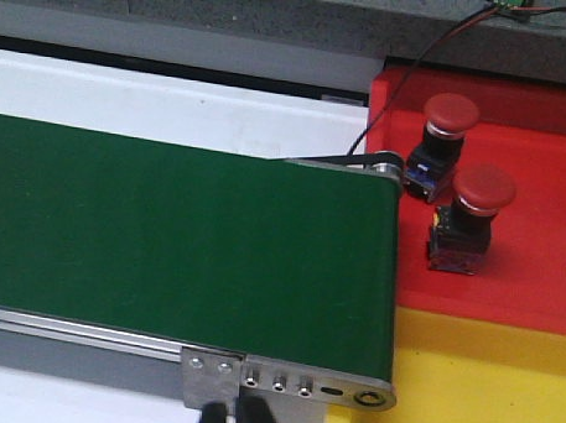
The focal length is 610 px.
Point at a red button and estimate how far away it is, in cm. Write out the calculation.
Position in the image: (451, 111)
Edge pixels: (425, 113), (478, 113)
Apparent span = 478 − 425 = 53 px
Real span ≈ 3.6 cm
Depth = focal length × real span ÷ apparent span = 610 × 3.6 ÷ 53 = 41.4 cm
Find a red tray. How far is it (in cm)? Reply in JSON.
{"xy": [552, 275], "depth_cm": 44.5}
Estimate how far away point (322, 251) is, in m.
0.36
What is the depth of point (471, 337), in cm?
39.0
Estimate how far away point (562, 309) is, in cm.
42.7
